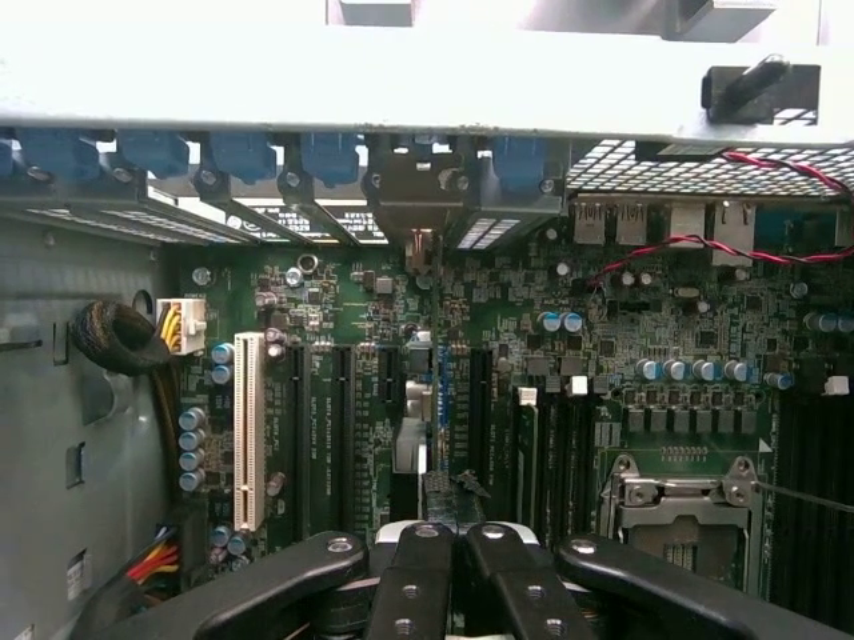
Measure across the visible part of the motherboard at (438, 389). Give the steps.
True span ≈ 27.3 cm
Endpoints: (183, 379), (779, 404)
Span in the image = √((779 − 183)² + (404 − 379)²) = 597 px
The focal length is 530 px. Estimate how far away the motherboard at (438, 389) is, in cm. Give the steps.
Depth = focal length × true span ÷ span in the image = 530 × 27.3 ÷ 597 = 24.2 cm
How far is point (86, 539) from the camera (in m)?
0.185
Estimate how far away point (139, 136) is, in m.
0.111
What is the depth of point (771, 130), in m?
0.088
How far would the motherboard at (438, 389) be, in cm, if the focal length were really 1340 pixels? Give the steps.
Depth = focal length × true span ÷ span in the image = 1340 × 27.3 ÷ 597 = 61.3 cm
